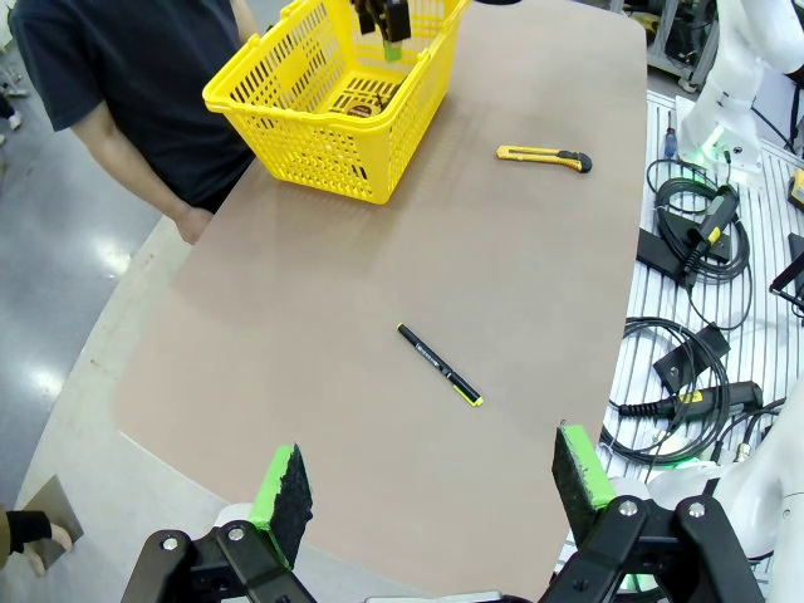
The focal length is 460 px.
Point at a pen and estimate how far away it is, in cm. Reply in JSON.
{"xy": [454, 377], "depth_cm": 50.6}
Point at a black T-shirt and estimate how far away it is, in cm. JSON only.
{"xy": [143, 57], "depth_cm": 56.8}
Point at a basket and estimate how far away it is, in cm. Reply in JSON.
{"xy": [294, 88], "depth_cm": 63.5}
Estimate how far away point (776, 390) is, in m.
0.590
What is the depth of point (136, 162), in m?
0.700
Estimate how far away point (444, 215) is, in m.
0.609
